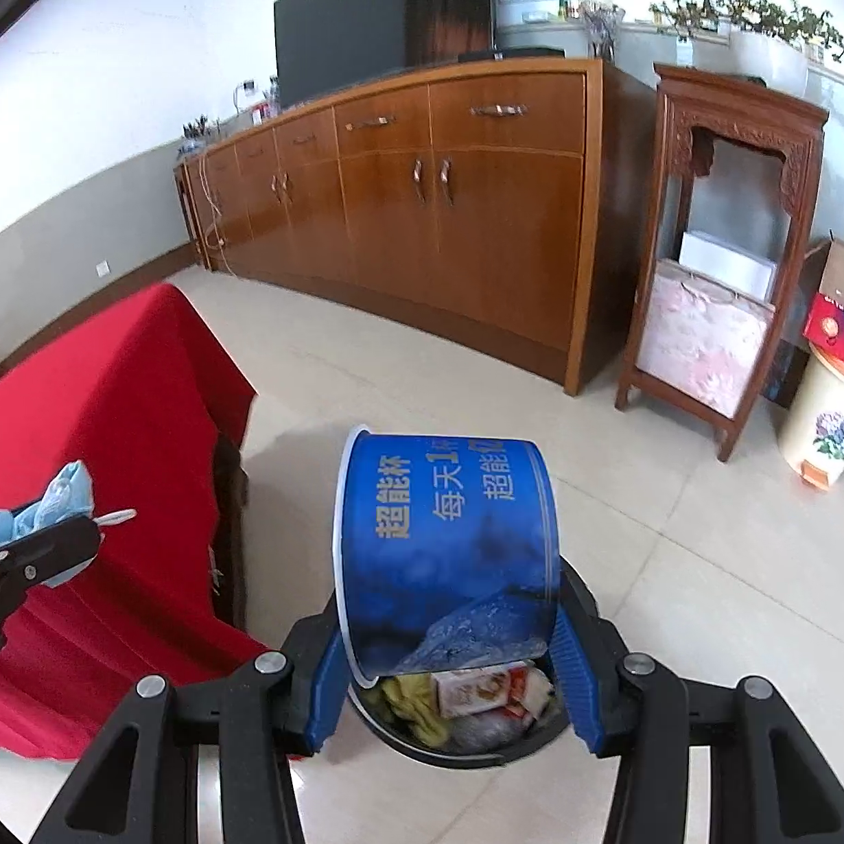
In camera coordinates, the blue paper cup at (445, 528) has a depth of 10 cm.
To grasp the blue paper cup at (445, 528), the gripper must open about 5 cm.
